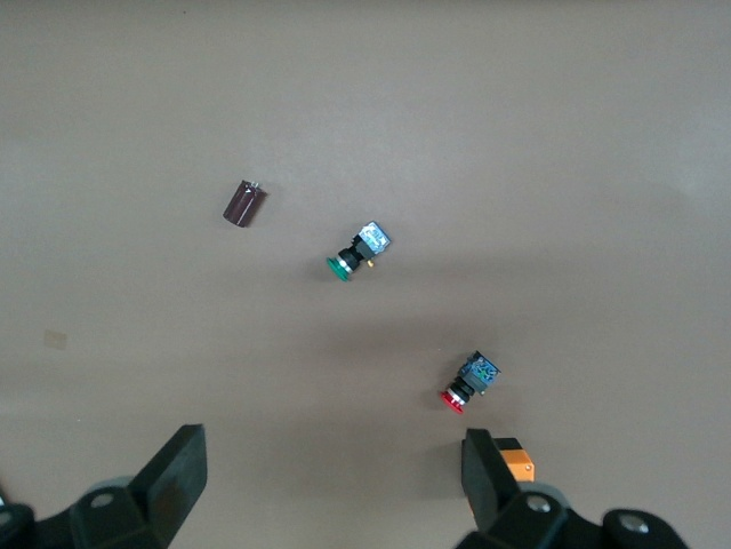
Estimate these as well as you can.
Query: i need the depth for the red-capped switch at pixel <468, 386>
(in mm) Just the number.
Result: 567
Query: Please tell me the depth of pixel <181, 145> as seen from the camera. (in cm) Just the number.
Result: 54.4
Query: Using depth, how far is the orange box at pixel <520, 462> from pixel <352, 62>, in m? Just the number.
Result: 0.531
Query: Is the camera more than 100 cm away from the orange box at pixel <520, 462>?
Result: no
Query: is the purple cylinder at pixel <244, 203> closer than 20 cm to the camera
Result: no
